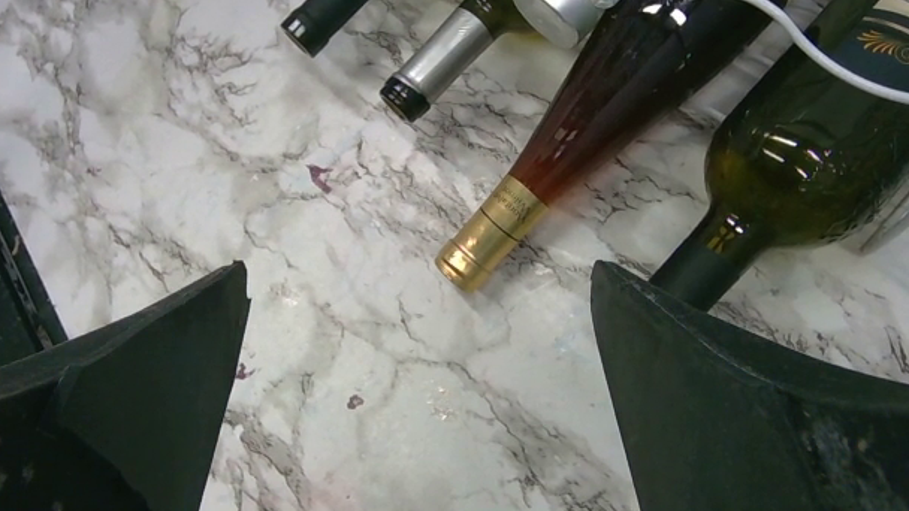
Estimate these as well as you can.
Measured from the fingertips, the dark green bottle near (812, 153) is 19 cm away.
